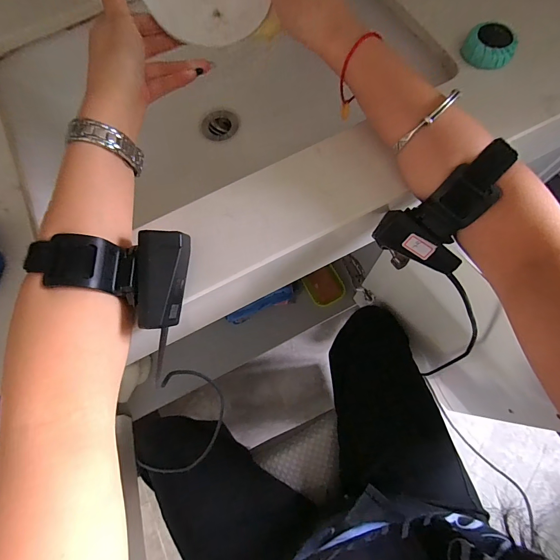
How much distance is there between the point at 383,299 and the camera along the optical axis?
648mm

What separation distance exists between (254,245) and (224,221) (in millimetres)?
34

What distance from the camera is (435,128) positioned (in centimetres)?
23.7

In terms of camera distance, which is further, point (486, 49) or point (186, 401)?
point (186, 401)

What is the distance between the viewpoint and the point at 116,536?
177mm

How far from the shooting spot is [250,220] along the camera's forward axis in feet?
0.916

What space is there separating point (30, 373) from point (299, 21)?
0.309 m

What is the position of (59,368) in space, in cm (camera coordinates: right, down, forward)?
(-13.5, 5.5, 20.0)

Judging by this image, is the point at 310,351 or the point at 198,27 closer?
the point at 198,27

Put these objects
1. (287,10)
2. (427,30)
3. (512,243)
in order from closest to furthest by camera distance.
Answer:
(512,243) → (287,10) → (427,30)

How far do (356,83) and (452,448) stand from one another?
1.771 ft

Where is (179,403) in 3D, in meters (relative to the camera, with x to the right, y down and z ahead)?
(-0.319, 0.392, 1.035)

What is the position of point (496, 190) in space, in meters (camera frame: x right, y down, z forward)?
(0.149, -0.062, 0.224)

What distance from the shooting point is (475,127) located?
23.7 centimetres

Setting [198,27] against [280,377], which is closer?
[198,27]

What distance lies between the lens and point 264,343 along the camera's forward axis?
2.668ft

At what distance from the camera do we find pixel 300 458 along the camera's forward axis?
1.814 feet

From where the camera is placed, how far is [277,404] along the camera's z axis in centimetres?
102.3

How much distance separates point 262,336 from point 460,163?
25.36 inches

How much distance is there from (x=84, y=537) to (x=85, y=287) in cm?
13.5

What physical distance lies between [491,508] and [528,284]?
1.008 m

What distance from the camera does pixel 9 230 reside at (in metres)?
0.292

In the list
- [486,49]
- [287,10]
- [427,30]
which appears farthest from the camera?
[427,30]
